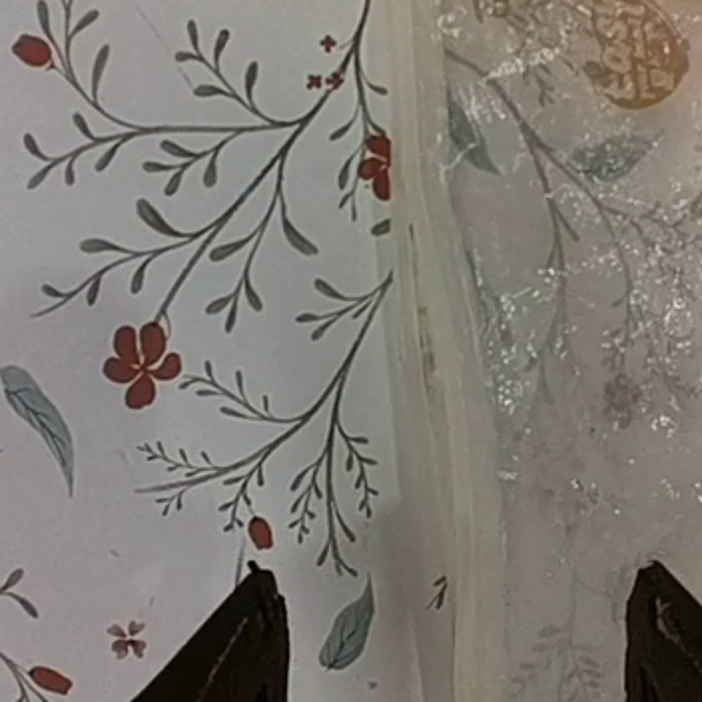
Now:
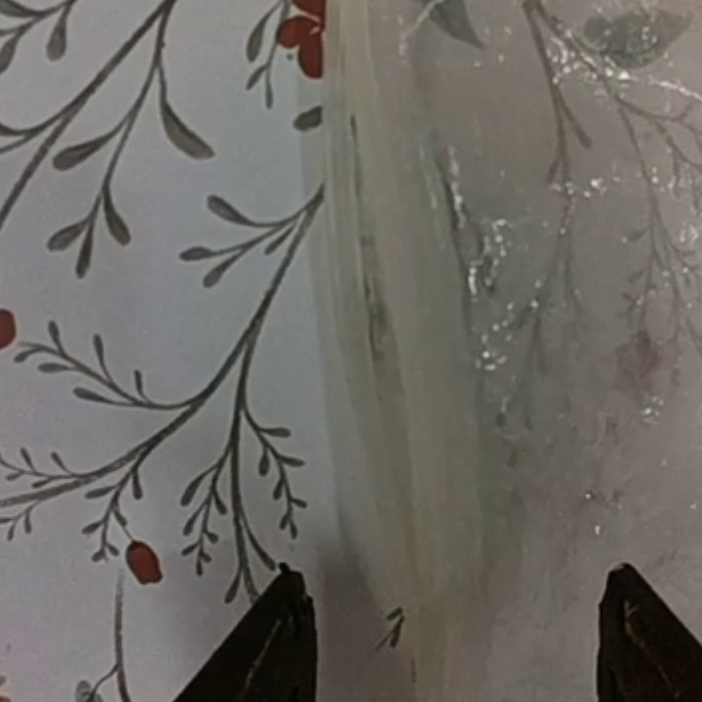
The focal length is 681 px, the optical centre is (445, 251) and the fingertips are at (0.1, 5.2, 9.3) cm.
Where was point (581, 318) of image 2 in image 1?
[575, 363]
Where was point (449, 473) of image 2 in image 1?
[478, 474]
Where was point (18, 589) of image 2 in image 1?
[166, 553]
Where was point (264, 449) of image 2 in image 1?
[350, 452]
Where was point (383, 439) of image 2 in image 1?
[432, 448]
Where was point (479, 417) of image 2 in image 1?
[499, 435]
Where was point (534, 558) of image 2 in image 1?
[541, 540]
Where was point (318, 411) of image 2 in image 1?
[388, 426]
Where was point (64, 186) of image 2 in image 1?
[217, 271]
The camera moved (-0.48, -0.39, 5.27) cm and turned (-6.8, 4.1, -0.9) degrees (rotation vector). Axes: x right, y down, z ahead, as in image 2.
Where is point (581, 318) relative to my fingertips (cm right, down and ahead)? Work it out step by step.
In image 1: (575, 363)
Lens distortion: small
With the camera's turn undone = (575, 363) rotated by (6.8, -4.1, 0.9) degrees = (523, 282)
Parallax in x = 523 - 581 = -58 px
Pixels from centre = 523 - 445 = 78 px
Depth = (focal length × move right - pixels from centre × move ahead) / parallax = (681 × (-0.48) - 78 × 5.27) / (-58) = (-326.88 - 411.06) / (-58) = -737.94 / (-58) = 12.7 cm
Right of the camera = (x - centre x) × depth / focal length = (581 - 445) × 12.7 / 681 = 2.5 cm
Down from the camera = (y - centre y) × depth / focal length = (318 - 251) × 12.7 / 681 = 1.2 cm
Offset = (right, down, depth) - fingertips = (2.5, 1.2, 12.7) - (0.1, 5.2, 9.3) = (2.4, -4.0, 3.4) cm
Is that point where the fingertips would close? no
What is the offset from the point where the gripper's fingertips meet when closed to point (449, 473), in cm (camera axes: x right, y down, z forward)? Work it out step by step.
In image 1: (478, 474)
Lens distortion: small
With the camera's turn undone = (478, 474) rotated by (6.8, -4.1, 0.9) degrees = (426, 387)
Parallax in y = 387 - 473 = -86 px
Pixels from centre = 387 - 251 = 136 px
Depth = (focal length × move down - pixels from centre × move ahead) / parallax = (681 × (-0.39) - 136 × 5.27) / (-86) = (-265.59 - 716.72) / (-86) = -982.31 / (-86) = 11.4 cm
Right of the camera ≈ 0.1 cm
Down from the camera ≈ 3.9 cm
Offset = (right, down, depth) - fingertips = (0.1, 3.9, 11.4) - (0.1, 5.2, 9.3) = (0.0, -1.3, 2.1) cm
Is that point where the fingertips would close? no
